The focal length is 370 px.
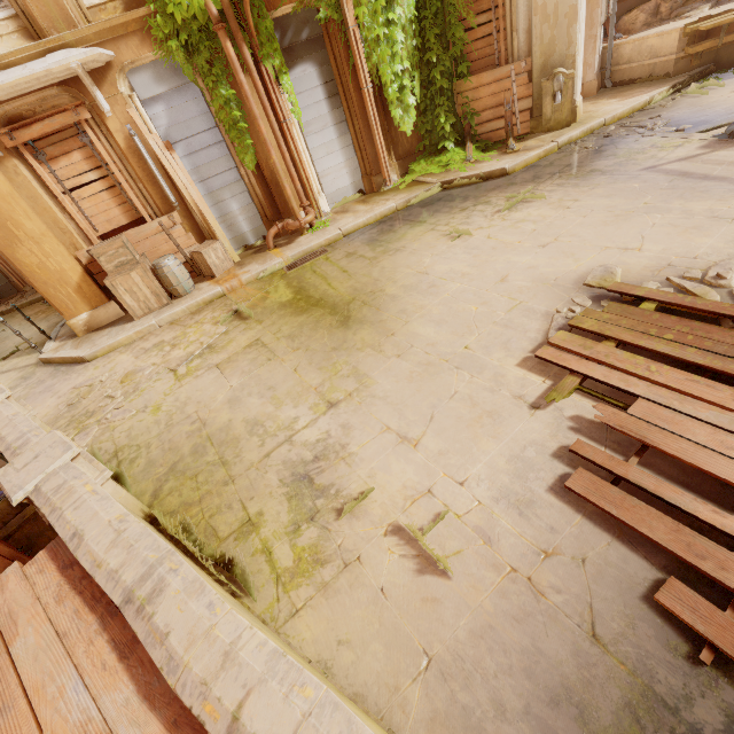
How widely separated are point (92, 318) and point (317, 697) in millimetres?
9407

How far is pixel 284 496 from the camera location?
11.7 feet

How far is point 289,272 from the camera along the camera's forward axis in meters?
7.86

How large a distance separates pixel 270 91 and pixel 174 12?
1.92m

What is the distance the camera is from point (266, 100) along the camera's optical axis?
299 inches

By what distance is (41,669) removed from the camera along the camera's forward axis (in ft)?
6.63

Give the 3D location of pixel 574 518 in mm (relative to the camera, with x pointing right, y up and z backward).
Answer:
(1503, -1103, -2664)

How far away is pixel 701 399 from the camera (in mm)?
2955

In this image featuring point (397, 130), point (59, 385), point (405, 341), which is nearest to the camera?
point (405, 341)

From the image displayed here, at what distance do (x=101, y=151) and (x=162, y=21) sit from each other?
2615 mm

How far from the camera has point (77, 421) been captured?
581 cm

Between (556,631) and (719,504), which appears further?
(719,504)

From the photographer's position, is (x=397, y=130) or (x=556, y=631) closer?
(x=556, y=631)

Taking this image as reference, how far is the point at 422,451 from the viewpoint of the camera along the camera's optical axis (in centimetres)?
349

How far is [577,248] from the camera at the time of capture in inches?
209

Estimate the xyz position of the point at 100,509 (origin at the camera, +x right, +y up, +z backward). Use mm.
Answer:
(-1792, -960, -2467)

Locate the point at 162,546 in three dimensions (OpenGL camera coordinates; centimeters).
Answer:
(-119, -104, -213)

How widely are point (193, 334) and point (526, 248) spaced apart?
19.9 feet

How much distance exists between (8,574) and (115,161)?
8.01 meters

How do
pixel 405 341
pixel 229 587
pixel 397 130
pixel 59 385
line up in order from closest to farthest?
1. pixel 229 587
2. pixel 405 341
3. pixel 59 385
4. pixel 397 130

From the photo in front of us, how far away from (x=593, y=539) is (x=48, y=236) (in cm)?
998

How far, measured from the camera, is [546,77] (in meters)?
8.79

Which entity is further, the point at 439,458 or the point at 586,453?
the point at 439,458
